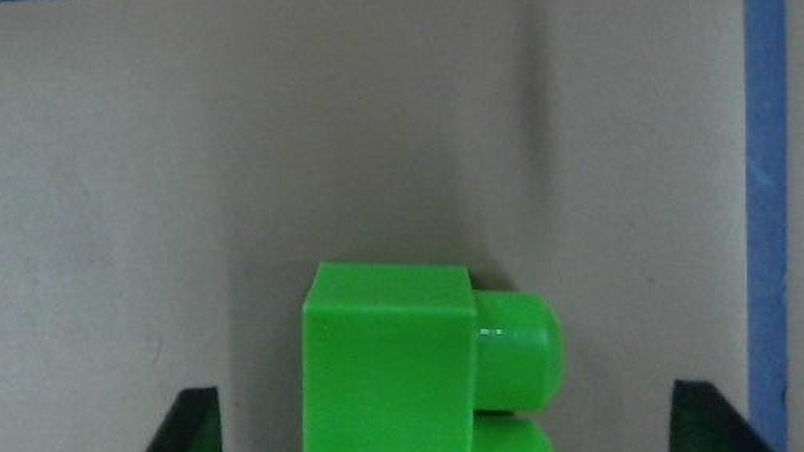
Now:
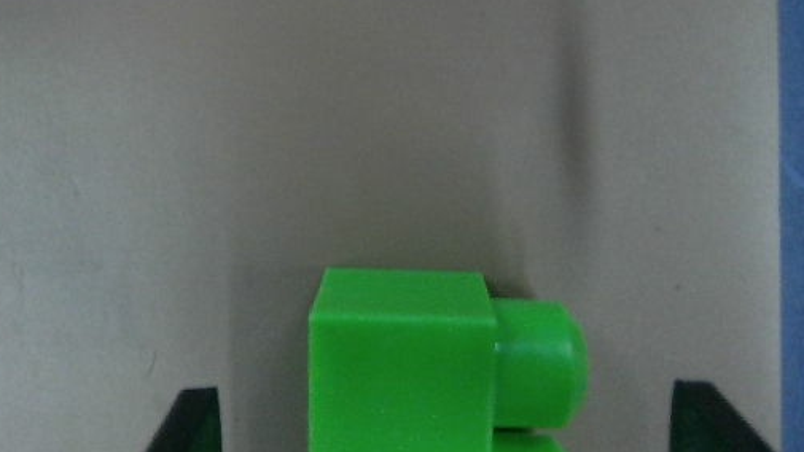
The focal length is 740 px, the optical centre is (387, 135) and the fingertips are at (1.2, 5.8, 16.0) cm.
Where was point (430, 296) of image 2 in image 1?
[416, 289]
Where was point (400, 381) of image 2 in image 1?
[387, 368]
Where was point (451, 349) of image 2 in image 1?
[434, 337]
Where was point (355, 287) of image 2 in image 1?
[346, 280]
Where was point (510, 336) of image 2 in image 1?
[490, 325]
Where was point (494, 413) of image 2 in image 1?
[474, 397]
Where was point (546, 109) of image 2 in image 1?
[525, 112]
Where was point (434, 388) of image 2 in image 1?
[419, 374]
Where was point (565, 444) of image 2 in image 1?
[543, 426]
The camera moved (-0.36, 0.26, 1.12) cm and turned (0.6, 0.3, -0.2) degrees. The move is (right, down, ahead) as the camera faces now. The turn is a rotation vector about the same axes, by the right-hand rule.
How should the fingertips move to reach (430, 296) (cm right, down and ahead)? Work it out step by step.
Same point in image 1: (416, 289)
Lens distortion: small
Without the rotation = (416, 289) rotated by (-0.6, -0.3, 0.2) degrees = (412, 297)
Disparity in x = 412 - 430 = -18 px
Pixels from centre = 412 - 387 = 25 px
Depth = (focal length · move right - pixels from centre · move ahead) / disparity = (740 · (-0.36) - 25 · 1.12) / (-18) = (-266.4 - 28) / (-18) = -294.4 / (-18) = 16.4 cm
Right of the camera = (x - centre x) · depth / focal length = (430 - 387) · 16.4 / 740 = 1.0 cm
Down from the camera = (y - centre y) · depth / focal length = (296 - 135) · 16.4 / 740 = 3.6 cm
From the fingertips = (right, down, depth) - fingertips = (1.0, 3.6, 16.4) - (1.2, 5.8, 16.0) = (-0.2, -2.2, 0.4) cm
If I closed now, would that point be between the fingertips? no
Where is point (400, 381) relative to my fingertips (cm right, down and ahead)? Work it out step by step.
Same point in image 1: (387, 368)
Lens distortion: small
Without the rotation = (387, 368) rotated by (-0.6, -0.3, 0.2) degrees = (382, 377)
Disparity in x = 382 - 400 = -18 px
Pixels from centre = 382 - 387 = -5 px
Depth = (focal length · move right - pixels from centre · move ahead) / disparity = (740 · (-0.36) - (-5) · 1.12) / (-18) = (-266.4 - (-5.6)) / (-18) = -260.8 / (-18) = 14.5 cm
Right of the camera = (x - centre x) · depth / focal length = (400 - 387) · 14.5 / 740 = 0.3 cm
Down from the camera = (y - centre y) · depth / focal length = (381 - 135) · 14.5 / 740 = 4.8 cm
From the fingertips = (right, down, depth) - fingertips = (0.3, 4.8, 14.5) - (1.2, 5.8, 16.0) = (-0.9, -1.0, -1.5) cm
If I closed now, would that point be between the fingertips? maybe
